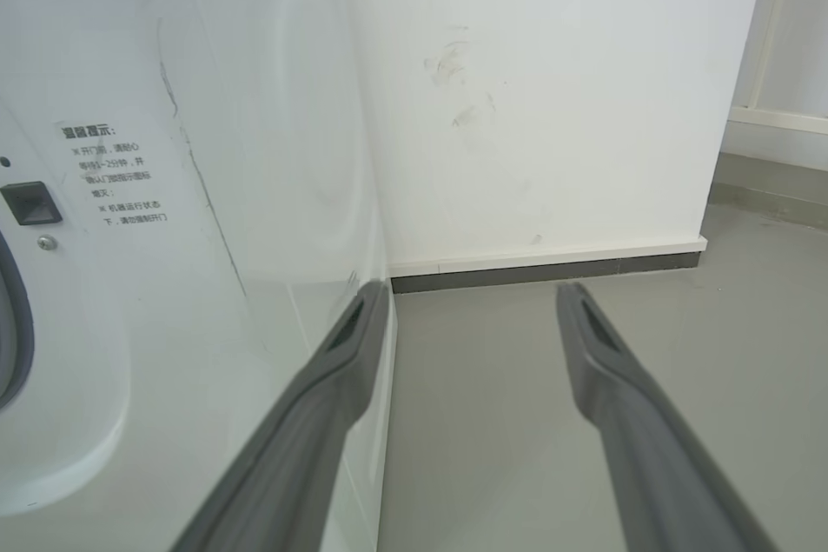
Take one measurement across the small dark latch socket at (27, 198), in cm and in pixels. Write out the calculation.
True size ≈ 2.2 cm
Edges: (20, 184), (41, 225)
Size in pixels = √((41 − 20)² + (225 − 184)²) = 46 px
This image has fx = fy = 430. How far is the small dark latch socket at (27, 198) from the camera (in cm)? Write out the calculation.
Distance = focal length × true size / size in pixels = 430 × 2.2 / 46 = 20.6 cm
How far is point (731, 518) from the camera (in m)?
0.06
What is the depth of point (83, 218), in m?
0.20
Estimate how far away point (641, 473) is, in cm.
6.8
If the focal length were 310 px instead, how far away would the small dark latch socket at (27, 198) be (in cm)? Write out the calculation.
Distance = focal length × true size / size in pixels = 310 × 2.2 / 46 = 14.8 cm
